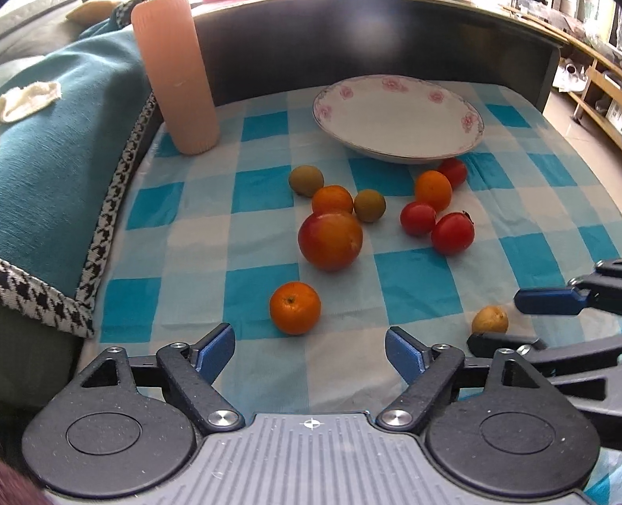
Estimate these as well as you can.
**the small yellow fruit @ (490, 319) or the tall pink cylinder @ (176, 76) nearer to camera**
The small yellow fruit

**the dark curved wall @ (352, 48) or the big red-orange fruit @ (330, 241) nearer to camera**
The big red-orange fruit

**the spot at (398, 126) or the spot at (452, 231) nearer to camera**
The spot at (452, 231)

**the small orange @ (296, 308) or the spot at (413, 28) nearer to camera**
The small orange @ (296, 308)

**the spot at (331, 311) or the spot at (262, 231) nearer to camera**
The spot at (331, 311)

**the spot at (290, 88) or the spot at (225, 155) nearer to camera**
The spot at (225, 155)

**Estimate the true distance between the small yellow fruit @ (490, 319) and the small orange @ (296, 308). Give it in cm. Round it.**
12 centimeters

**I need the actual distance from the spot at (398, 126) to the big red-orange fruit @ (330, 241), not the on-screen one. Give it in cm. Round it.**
19 centimeters

